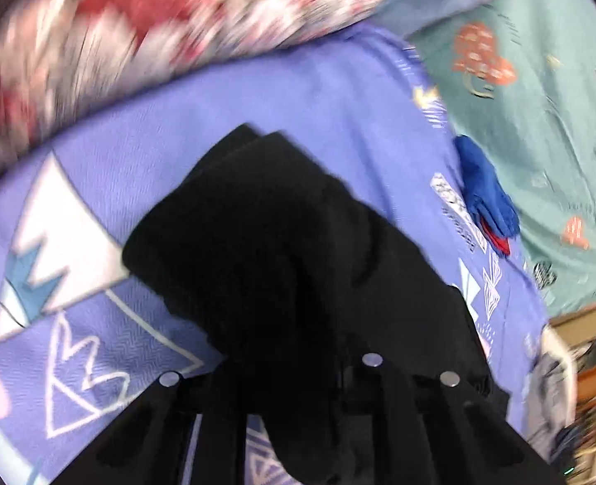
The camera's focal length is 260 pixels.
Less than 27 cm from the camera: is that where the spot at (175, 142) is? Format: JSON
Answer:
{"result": true}
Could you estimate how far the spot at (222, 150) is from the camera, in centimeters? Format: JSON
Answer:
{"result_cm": 15.9}
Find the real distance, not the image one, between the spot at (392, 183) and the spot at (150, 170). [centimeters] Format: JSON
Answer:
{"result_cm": 24.0}
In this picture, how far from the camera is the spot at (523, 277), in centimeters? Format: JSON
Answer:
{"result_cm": 48.6}
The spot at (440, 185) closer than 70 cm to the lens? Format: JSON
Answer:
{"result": true}
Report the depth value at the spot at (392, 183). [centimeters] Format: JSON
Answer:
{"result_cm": 26.9}
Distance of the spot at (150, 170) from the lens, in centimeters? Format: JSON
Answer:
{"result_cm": 12.7}
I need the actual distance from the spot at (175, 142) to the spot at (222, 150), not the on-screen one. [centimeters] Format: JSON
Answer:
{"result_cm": 3.3}
